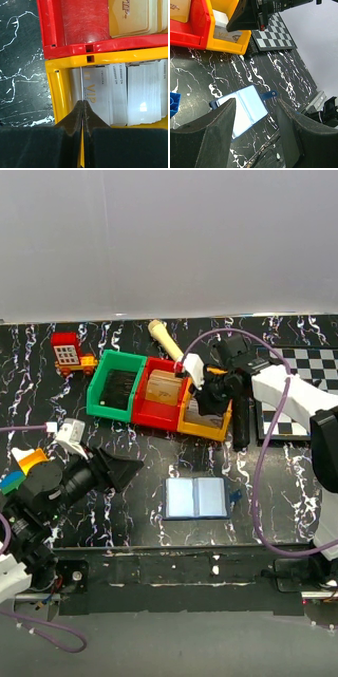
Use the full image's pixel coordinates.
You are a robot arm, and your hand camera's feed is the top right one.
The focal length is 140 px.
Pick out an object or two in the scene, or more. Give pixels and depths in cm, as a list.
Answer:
- open card holder (244,113): 34.9 cm

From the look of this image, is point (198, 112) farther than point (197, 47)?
No

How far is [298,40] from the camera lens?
0.747 m

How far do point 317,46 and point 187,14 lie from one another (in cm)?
60.6

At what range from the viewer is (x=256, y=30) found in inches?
20.43

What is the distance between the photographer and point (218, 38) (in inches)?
14.84

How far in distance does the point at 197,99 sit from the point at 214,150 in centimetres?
24.4

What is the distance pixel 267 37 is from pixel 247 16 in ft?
0.842

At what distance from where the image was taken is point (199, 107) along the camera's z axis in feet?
0.961

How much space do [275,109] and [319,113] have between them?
0.577 feet

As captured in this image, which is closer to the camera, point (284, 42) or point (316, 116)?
point (316, 116)

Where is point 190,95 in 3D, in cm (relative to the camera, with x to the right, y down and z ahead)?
(-13.4, 2.4, 29.2)

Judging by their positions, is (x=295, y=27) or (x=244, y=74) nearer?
(x=244, y=74)

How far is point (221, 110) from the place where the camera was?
104 millimetres

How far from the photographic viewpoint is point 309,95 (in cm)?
64.7

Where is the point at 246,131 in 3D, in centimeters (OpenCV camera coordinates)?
(-1.8, 11.6, 33.8)

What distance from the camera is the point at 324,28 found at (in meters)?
0.654

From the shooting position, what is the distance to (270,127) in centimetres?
40.2
